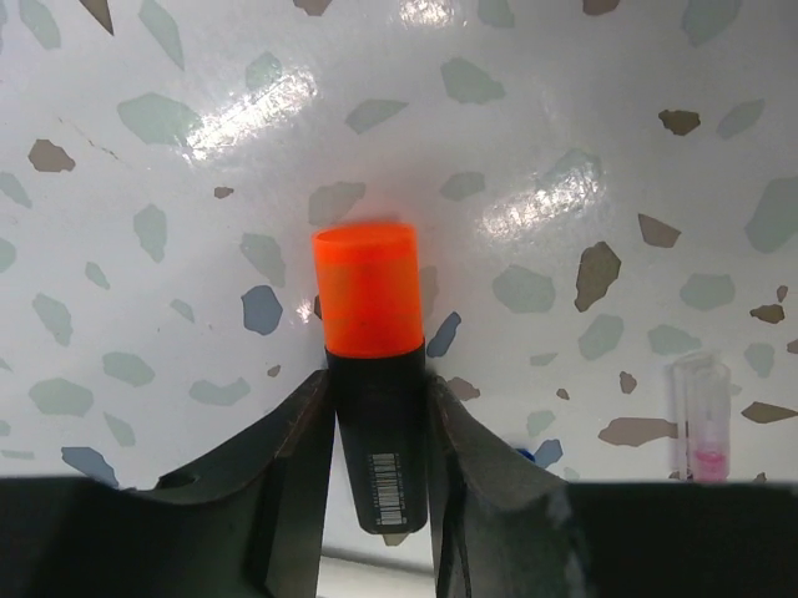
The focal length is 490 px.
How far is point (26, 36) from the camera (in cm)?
11.2
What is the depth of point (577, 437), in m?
0.160
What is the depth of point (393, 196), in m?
0.127
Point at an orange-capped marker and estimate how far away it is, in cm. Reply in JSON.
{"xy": [367, 262], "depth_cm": 11.9}
